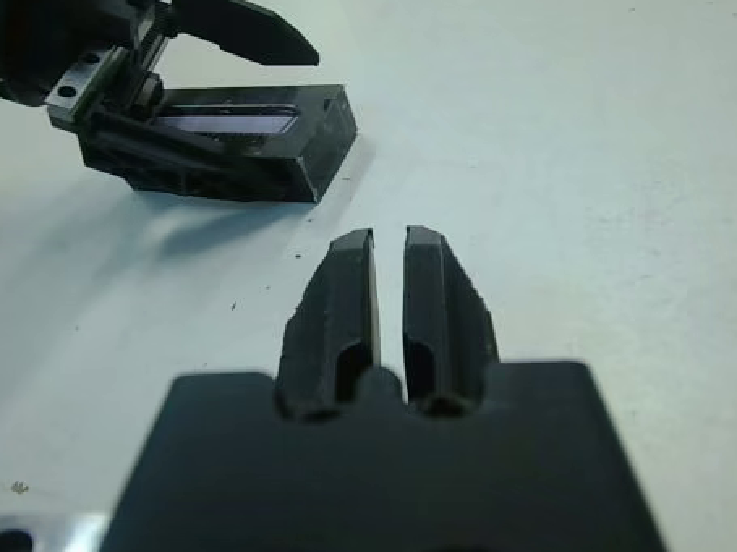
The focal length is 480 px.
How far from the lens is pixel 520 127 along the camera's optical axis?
0.210 meters

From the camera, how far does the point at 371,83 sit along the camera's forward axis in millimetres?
267

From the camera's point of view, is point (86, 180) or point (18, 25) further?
point (86, 180)

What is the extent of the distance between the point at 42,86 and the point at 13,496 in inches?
6.49

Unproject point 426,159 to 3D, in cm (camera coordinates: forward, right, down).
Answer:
(21.1, 2.6, -5.2)

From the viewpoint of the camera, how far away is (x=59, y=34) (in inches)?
7.93

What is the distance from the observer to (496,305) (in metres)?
0.156

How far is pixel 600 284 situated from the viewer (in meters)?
0.150

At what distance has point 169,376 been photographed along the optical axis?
0.172 meters

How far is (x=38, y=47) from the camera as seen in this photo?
0.203 m

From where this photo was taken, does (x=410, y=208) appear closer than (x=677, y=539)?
No

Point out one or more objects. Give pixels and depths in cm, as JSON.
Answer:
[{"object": "lid", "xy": [238, 120], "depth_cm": 23.0}]

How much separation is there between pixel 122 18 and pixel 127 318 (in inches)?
4.87

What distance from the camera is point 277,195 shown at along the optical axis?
21.6 centimetres

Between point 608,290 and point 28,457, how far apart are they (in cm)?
19.7

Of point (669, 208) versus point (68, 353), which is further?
point (68, 353)

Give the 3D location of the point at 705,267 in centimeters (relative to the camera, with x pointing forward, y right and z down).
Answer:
(14.4, 10.5, -0.2)

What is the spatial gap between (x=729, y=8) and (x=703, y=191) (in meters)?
0.137
